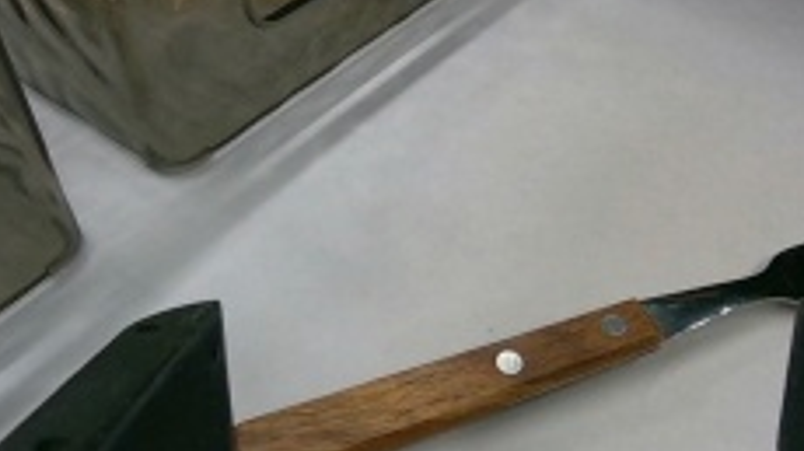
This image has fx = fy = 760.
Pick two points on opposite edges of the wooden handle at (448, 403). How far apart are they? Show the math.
Real size ≈ 1.5 cm
Opposite edges: (435, 363), (456, 426)
Size in the image = sqrt((456 - 435)^2 + (426 - 363)^2) = 66 px
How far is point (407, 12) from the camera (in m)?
0.26
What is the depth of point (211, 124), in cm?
21.0
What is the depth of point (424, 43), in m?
0.26
